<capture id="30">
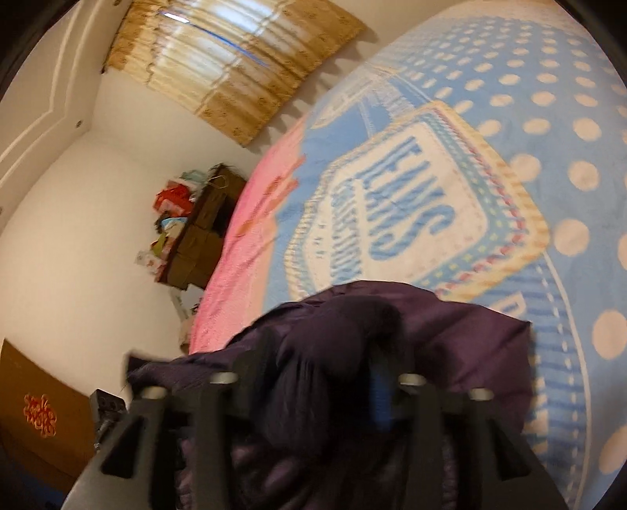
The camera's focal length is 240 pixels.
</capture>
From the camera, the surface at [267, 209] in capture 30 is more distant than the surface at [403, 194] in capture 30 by 0.37 m.
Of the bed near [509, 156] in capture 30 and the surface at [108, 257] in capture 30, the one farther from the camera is the surface at [108, 257] in capture 30.
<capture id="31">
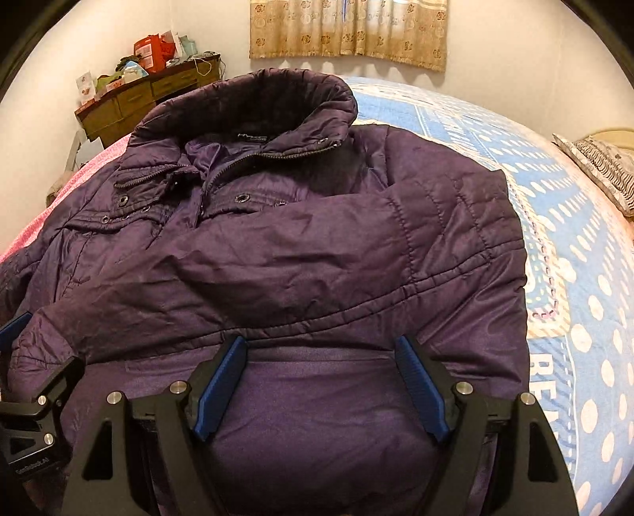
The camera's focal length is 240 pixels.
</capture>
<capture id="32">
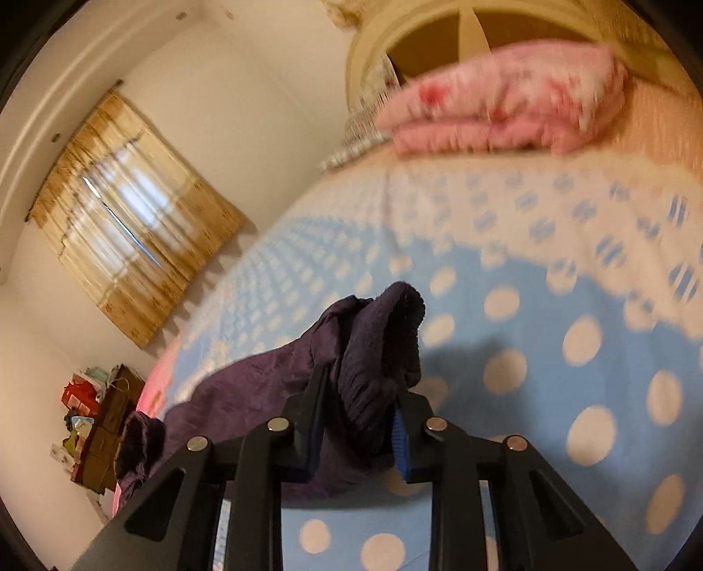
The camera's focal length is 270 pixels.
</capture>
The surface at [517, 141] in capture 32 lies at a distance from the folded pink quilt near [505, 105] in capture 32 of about 0.07 m.
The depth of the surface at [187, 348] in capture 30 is 1.68 m.
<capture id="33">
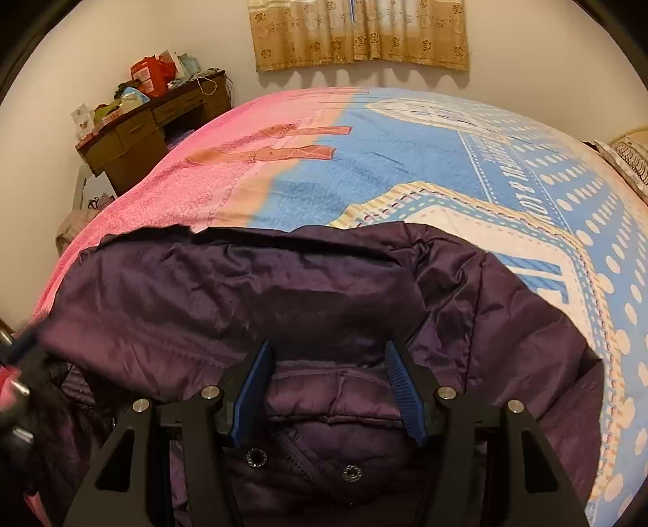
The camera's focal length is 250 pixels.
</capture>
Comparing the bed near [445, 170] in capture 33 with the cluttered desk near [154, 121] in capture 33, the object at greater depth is the cluttered desk.
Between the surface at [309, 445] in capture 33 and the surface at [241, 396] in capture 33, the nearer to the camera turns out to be the surface at [241, 396] in capture 33.
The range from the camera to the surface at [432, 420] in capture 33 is 0.06 m.
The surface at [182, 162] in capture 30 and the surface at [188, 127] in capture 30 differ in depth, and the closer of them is the surface at [188, 127] in capture 30.
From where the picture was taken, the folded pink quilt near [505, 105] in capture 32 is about 0.33 m away.
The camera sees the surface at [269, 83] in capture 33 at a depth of 1.44 m.
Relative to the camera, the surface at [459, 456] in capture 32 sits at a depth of 0.06 m.
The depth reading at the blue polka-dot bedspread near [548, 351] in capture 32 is 0.16 m.
